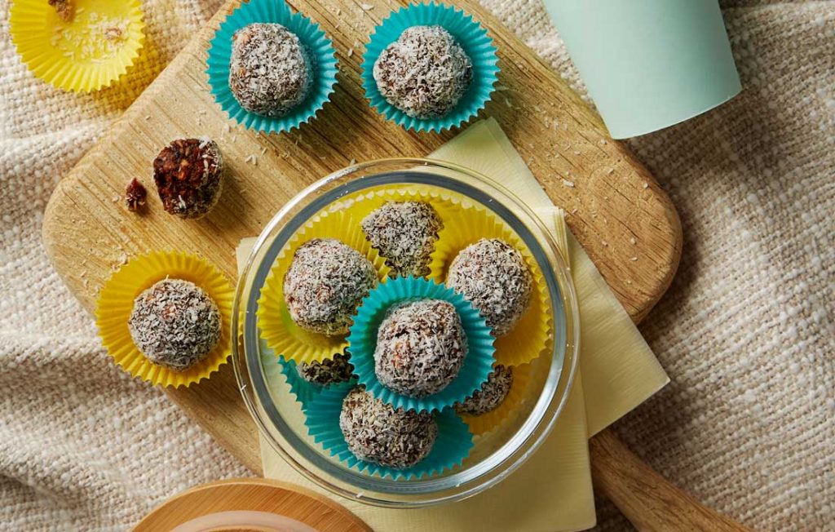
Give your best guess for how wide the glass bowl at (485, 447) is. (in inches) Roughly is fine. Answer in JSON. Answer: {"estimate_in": 5}
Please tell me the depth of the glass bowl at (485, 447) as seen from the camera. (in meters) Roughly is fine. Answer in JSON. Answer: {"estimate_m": 0.45}
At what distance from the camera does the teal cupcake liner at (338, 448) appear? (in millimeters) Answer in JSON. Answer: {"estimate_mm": 450}
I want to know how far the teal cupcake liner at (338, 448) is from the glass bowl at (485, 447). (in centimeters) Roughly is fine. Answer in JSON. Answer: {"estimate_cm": 5}
